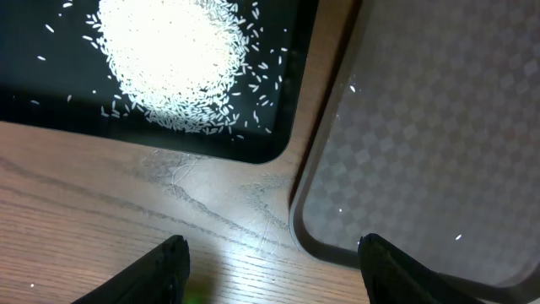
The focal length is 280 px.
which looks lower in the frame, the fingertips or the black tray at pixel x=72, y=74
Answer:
the fingertips
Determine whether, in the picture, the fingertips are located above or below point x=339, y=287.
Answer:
above
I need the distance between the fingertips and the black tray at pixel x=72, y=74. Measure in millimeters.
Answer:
226 mm
